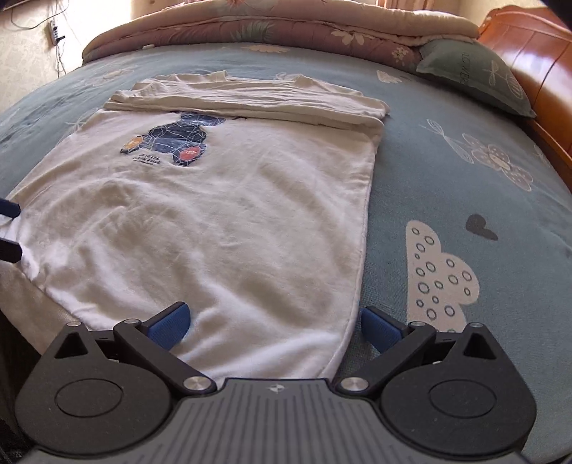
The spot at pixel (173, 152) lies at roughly 24.6 cm from the camera.
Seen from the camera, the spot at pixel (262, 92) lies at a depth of 35.6 cm.
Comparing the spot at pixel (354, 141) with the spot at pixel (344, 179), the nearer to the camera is the spot at pixel (344, 179).
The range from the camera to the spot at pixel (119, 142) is 26.1 cm.
